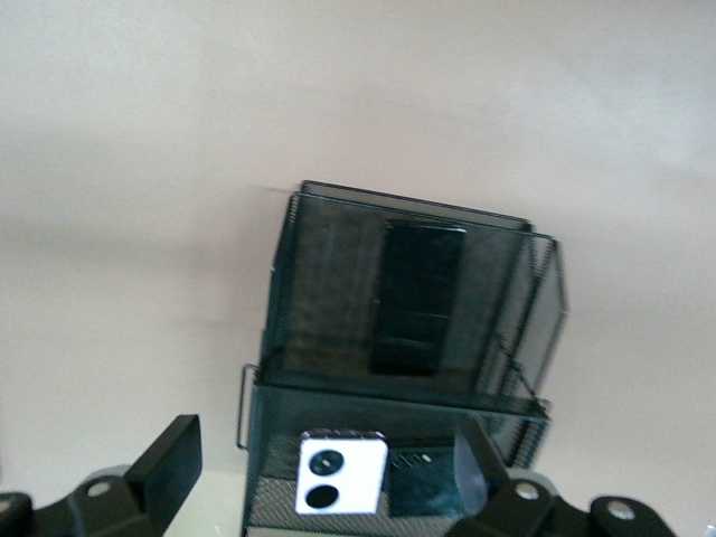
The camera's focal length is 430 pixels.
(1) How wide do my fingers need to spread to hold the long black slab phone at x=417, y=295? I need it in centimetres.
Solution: That'd be about 8.7 centimetres.
